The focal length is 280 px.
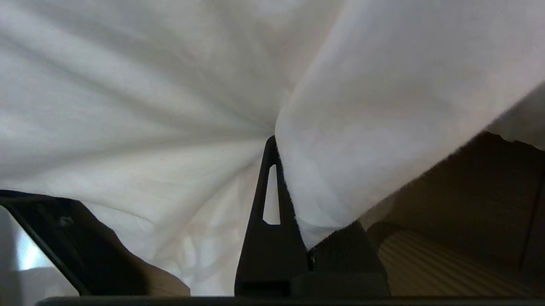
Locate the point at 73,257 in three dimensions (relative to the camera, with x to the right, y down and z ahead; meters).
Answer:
(-0.292, 0.153, 0.393)

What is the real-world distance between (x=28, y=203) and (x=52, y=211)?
0.124 ft

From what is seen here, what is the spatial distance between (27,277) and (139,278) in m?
0.220

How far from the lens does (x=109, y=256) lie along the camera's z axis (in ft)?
1.598

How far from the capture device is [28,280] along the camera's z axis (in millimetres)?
354

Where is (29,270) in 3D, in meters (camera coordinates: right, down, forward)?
(-0.319, 0.154, 0.353)

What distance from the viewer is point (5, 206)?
0.347m

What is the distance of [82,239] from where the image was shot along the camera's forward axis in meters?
0.442

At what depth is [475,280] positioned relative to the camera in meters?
0.417

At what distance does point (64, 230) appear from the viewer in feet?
1.347

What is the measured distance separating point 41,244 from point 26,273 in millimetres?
40

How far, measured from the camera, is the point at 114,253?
0.513 meters

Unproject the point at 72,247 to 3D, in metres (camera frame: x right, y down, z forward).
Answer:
(-0.300, 0.141, 0.403)

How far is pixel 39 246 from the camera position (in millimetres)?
355

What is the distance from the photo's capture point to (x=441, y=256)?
480 mm

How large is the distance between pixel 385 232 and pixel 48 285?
0.577m
